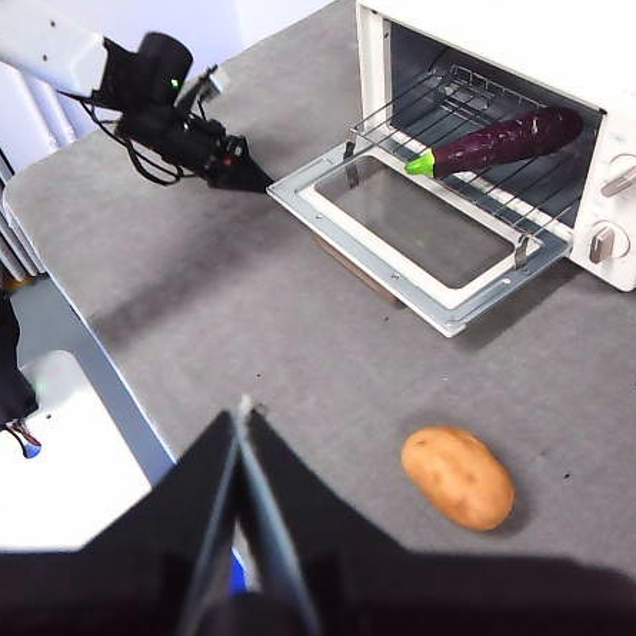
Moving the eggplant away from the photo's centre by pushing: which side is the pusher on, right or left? left
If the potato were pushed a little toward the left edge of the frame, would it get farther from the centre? no
